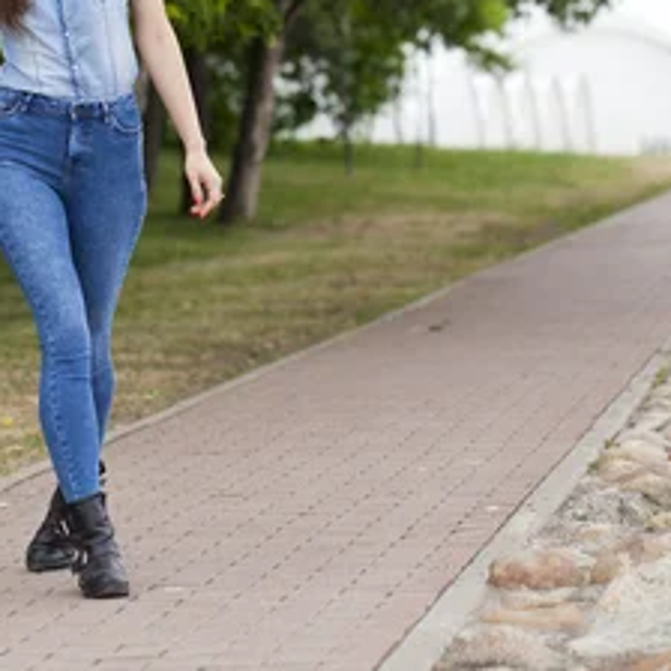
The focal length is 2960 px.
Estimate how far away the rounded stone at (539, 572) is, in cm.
760.2
